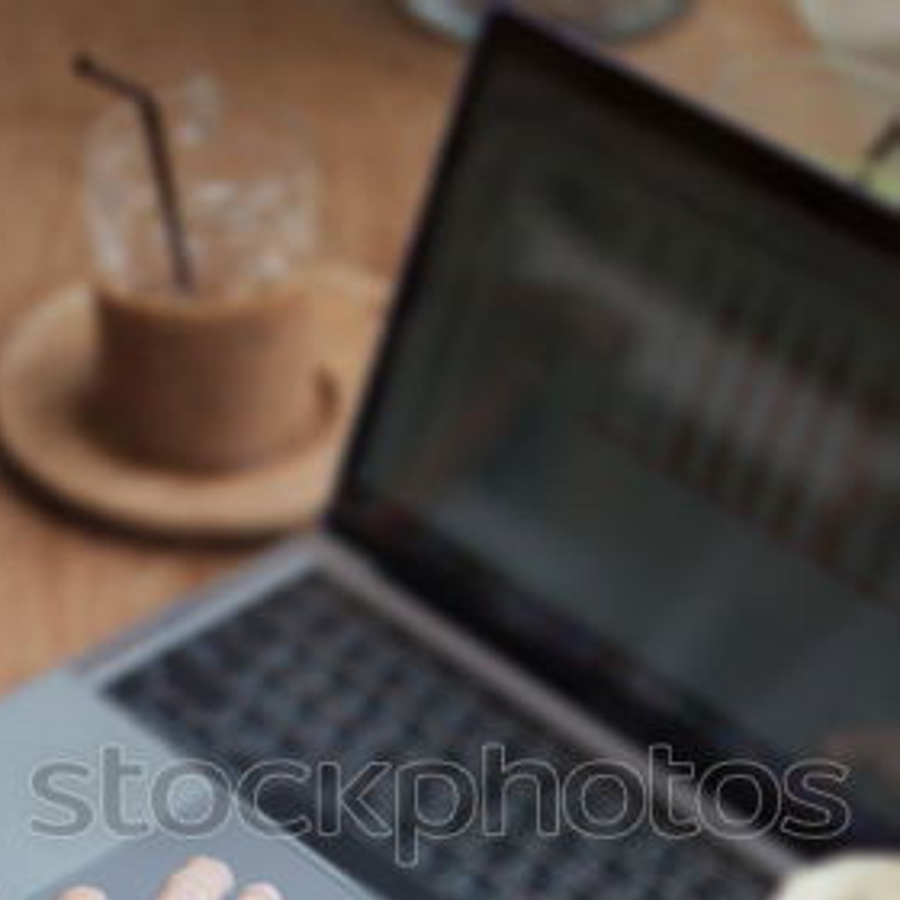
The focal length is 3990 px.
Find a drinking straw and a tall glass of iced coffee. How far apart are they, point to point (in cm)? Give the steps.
Drinking straw: pixel (152, 155), depth ~ 158.5 cm
Tall glass of iced coffee: pixel (226, 290), depth ~ 157.0 cm
Gap across the image ~ 6.3 cm
Depth gap = 158.5 - 157.0 = 1.5 cm
Total distance = sqrt(gap across the image**2 + depth gap**2) = sqrt(6.3**2 + 1.5**2) = 6.5 cm
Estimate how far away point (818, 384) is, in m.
1.44
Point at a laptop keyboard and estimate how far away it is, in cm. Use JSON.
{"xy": [467, 888], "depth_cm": 131.2}
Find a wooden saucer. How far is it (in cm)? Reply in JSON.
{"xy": [165, 493], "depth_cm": 157.9}
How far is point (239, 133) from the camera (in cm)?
162.2
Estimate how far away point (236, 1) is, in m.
1.96
